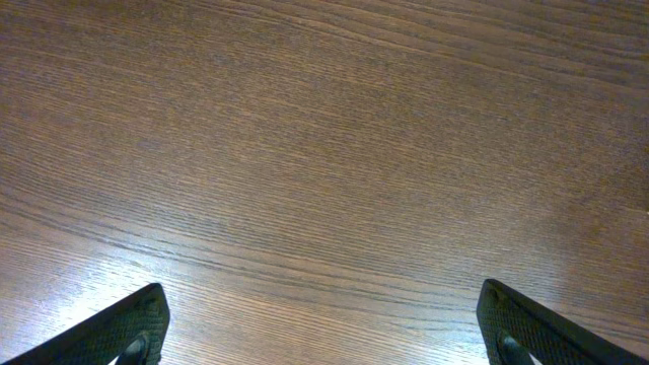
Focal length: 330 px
Operator: From this vantage point, how far off is the spot at pixel x=592, y=38?
[1] 18.1 centimeters
[2] 10.5 centimeters
[3] 54.5 centimeters
[4] 31.4 centimeters
Robot: [1]
Operator: Is the spot at pixel x=305, y=338 nearer the camera than the spot at pixel x=496, y=62 is?
[1] Yes
[2] No
Robot: [2]
Operator: Where along the depth axis is the spot at pixel x=615, y=165, counting from the camera?
[1] 11.6 centimeters
[2] 19.1 centimeters
Robot: [2]
